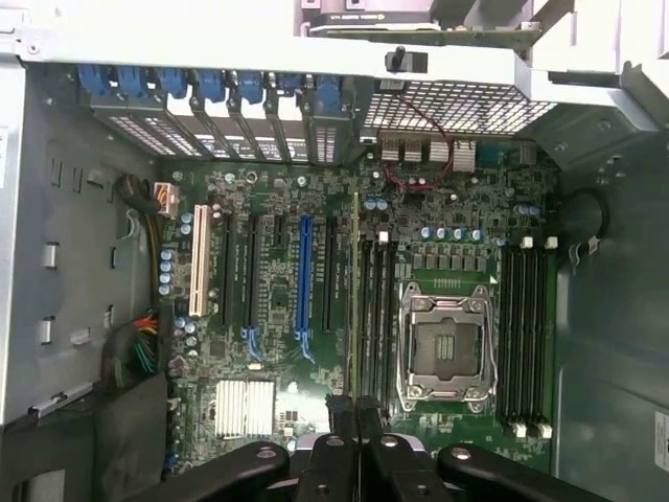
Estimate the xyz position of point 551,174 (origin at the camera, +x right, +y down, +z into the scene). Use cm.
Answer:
(18.3, -6.9, 34.3)

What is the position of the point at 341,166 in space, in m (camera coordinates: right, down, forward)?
(0.006, -0.073, 0.338)

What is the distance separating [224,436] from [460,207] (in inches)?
10.45

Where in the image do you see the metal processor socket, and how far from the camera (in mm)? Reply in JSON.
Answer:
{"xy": [450, 350], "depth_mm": 333}

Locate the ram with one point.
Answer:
(355,292)

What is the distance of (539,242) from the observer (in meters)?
0.326

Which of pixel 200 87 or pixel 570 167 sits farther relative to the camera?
pixel 570 167

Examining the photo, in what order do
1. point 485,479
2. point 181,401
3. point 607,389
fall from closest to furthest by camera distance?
point 485,479 < point 607,389 < point 181,401

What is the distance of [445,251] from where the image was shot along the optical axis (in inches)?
13.27

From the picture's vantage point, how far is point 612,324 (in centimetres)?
27.6

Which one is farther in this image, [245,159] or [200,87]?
[245,159]

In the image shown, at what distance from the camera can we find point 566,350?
0.326 m

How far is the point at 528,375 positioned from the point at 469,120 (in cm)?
20.9

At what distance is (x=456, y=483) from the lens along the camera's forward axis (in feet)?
0.293

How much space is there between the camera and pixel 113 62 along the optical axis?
183 mm

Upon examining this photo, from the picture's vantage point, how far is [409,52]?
0.188 metres

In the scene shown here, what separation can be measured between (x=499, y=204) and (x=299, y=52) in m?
0.223

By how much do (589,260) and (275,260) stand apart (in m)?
0.240

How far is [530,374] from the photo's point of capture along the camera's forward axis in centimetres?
33.4
